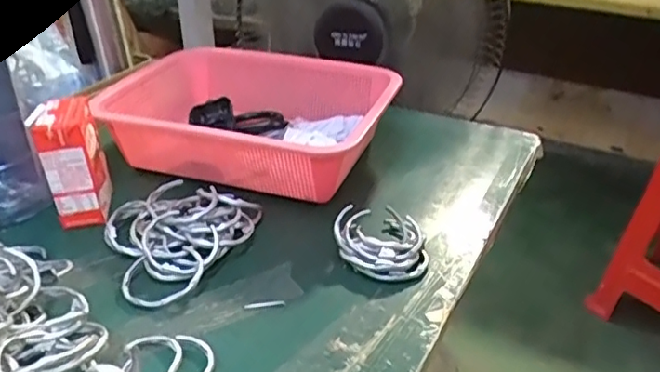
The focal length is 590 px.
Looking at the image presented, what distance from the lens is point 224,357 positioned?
421 millimetres

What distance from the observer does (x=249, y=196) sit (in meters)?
0.59

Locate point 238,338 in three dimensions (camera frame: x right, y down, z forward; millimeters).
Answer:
(-68, 113, 438)

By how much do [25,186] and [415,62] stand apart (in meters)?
0.57

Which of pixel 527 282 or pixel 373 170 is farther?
pixel 527 282

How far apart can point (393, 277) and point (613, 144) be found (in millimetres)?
1697

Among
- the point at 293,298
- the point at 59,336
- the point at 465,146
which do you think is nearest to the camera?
the point at 59,336

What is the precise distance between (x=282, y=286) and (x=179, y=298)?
0.08m

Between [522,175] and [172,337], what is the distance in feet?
1.32

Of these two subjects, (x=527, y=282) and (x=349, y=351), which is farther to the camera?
(x=527, y=282)

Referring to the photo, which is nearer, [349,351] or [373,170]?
[349,351]

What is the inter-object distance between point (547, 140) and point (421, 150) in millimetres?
1561

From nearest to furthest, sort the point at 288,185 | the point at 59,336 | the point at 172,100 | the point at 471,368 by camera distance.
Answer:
the point at 59,336
the point at 288,185
the point at 172,100
the point at 471,368

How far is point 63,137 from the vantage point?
20.18 inches

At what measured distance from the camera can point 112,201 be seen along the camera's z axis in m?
0.61

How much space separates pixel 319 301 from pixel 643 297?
109.3cm

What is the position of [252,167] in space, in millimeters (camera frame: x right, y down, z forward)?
(-76, -18, 573)

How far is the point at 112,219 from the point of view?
536 millimetres

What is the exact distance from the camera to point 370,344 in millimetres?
428

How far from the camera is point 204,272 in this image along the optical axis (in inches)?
19.01

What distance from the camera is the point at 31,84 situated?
713 mm

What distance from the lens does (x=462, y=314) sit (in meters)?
1.33

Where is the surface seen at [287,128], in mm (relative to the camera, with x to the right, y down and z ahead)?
(-47, -63, 650)
